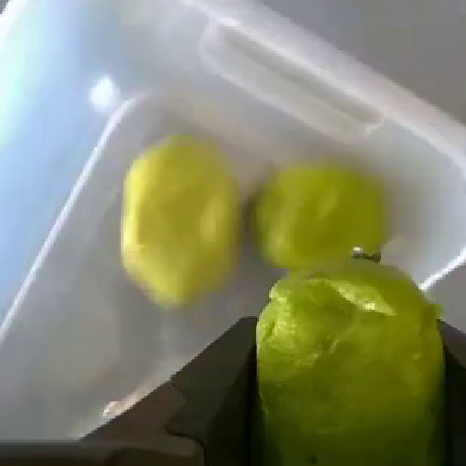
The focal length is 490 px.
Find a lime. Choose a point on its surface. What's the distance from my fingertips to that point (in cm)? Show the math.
Where the fingertips would meet: pixel (340, 340), depth ≈ 11.0 cm
Lime: pixel (348, 451), depth ≈ 7.9 cm
Ahead = object depth − fingertip depth = 7.9 − 11.0 = -3.1 cm
Right of the fingertips ≈ -0.1 cm
Down from the fingertips ≈ 1.3 cm
Total distance = √(ahead² + right² + down²) = √((-3.1)² + (-0.1)² + 1.3²) = 3.4 cm
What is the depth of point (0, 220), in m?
0.205
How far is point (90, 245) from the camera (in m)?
0.209
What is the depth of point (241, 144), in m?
0.215
